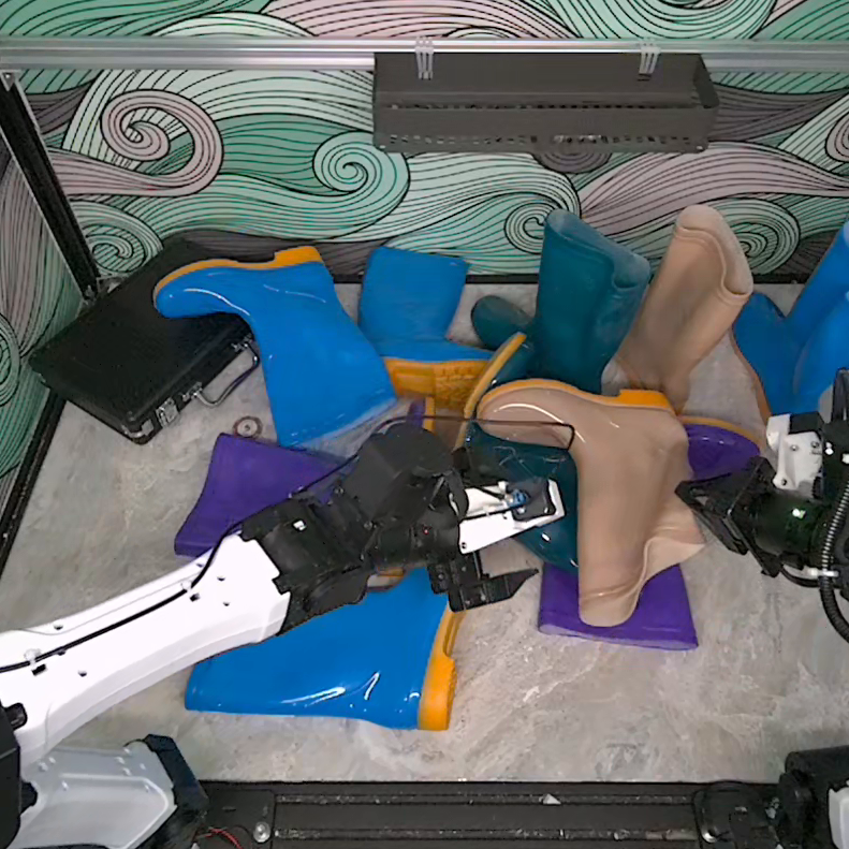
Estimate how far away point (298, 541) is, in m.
0.56
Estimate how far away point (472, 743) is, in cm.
80.8
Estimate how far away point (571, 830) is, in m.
0.76
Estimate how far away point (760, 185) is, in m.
1.16
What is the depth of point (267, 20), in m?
0.95
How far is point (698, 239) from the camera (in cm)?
92.1
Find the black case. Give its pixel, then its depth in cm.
(140, 366), 108.1 cm
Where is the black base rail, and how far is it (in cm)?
(502, 824), 76.5 cm
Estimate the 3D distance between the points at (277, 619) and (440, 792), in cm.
37.3
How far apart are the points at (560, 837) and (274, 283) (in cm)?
73.4
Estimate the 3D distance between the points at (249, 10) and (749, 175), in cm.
73.2
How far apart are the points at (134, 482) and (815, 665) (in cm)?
83.6
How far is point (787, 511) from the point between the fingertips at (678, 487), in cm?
13.3
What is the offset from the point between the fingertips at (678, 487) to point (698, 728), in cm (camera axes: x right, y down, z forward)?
3.4, 25.9, 4.2
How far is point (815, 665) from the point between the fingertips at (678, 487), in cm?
28.8
